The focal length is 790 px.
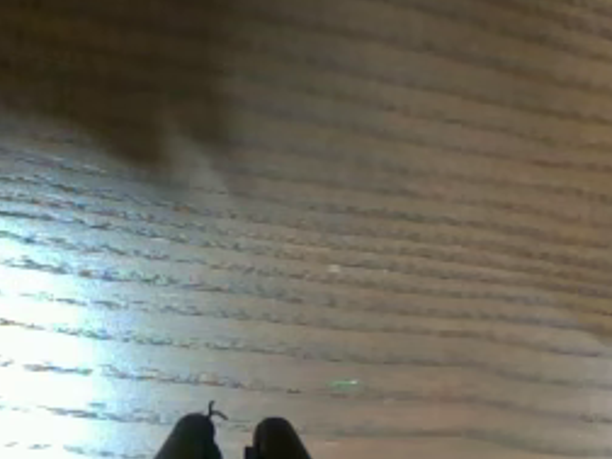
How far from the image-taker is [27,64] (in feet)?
0.342

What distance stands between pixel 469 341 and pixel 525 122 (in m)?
0.043

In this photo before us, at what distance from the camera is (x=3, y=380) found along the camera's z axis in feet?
0.406

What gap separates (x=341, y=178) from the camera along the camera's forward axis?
0.424 ft

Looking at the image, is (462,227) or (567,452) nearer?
(462,227)

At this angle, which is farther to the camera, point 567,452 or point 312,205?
point 567,452

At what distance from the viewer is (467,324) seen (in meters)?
0.152

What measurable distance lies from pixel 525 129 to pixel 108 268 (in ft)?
0.242

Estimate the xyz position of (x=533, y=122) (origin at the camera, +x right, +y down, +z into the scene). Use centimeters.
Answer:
(3.8, -1.8, 13.8)

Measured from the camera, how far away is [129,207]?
4.67 inches

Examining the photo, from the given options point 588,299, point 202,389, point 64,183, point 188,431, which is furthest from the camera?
point 588,299

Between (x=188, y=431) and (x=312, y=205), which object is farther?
(x=312, y=205)

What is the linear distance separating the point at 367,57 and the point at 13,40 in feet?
0.173

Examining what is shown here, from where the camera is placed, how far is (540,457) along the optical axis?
0.176 meters

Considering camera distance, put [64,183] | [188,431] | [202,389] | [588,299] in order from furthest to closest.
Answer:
[588,299]
[202,389]
[64,183]
[188,431]

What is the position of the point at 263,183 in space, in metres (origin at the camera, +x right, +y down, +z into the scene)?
(-0.007, -0.007, 0.125)

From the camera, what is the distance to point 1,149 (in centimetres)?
10.8

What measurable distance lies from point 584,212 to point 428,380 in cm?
4.3

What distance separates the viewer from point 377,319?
5.68 inches

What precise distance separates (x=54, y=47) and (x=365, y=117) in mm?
49

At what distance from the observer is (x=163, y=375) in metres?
0.134

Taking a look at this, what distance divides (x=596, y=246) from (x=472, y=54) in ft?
0.165

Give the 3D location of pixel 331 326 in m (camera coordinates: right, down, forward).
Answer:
(0.004, 0.017, 0.142)
